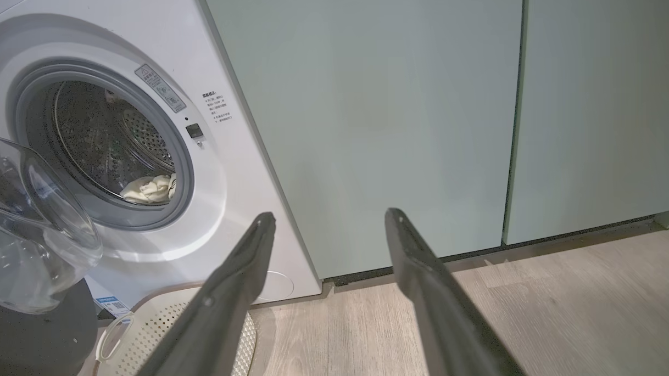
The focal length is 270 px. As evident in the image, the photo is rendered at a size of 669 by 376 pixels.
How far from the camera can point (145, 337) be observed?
0.611 m

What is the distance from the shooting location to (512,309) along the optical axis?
0.556 m

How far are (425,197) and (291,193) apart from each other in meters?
0.254

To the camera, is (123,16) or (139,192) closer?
(123,16)

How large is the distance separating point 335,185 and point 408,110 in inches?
7.04

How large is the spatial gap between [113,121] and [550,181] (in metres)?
0.901

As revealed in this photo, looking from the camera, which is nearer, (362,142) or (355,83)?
(355,83)

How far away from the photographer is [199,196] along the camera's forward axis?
52.0 cm

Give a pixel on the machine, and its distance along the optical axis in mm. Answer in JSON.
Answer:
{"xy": [227, 206], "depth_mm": 511}

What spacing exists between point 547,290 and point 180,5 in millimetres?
839

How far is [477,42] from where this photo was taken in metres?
0.377

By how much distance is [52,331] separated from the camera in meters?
0.404

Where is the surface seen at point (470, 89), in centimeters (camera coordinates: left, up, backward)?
(-20.9, 15.2, -41.0)

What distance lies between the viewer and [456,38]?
0.373 m

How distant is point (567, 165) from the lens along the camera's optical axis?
1.598 ft

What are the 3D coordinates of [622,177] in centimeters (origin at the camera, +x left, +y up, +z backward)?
(-56.1, 2.1, -50.5)

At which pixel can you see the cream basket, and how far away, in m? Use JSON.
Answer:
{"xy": [145, 337], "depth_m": 0.611}

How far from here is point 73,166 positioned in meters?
0.545

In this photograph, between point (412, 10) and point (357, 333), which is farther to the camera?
point (357, 333)
